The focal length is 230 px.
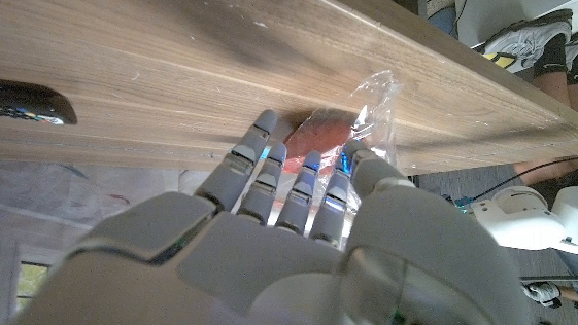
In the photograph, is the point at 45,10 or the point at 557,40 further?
the point at 557,40

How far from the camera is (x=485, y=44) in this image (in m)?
1.03

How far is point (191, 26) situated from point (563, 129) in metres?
0.55

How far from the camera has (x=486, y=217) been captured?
36.2cm

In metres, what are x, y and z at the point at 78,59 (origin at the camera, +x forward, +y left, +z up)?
(0.193, 0.165, 0.075)

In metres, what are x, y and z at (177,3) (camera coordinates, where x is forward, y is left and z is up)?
(0.140, 0.063, 0.084)

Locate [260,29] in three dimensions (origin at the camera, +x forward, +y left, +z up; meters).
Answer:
(0.157, 0.019, 0.081)

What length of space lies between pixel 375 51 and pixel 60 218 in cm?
81.5

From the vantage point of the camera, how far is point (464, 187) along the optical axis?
5.915 ft

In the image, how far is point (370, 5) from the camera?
147mm

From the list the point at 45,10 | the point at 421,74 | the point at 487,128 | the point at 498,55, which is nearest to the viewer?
the point at 45,10

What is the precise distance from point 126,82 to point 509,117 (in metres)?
0.47

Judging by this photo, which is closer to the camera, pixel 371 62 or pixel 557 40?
pixel 371 62

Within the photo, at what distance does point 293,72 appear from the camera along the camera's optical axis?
8.11 inches

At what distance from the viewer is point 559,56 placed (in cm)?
95.4

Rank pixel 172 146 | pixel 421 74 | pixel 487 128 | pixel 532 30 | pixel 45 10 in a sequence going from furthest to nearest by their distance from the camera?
pixel 532 30, pixel 172 146, pixel 487 128, pixel 421 74, pixel 45 10

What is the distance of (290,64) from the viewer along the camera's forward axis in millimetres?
195

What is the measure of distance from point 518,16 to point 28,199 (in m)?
1.78

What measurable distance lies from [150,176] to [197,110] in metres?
0.53

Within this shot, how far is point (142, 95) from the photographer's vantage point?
0.25 m

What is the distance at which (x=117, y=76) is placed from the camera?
0.22 m

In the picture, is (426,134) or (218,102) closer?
(218,102)

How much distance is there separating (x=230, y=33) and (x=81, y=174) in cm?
72.1
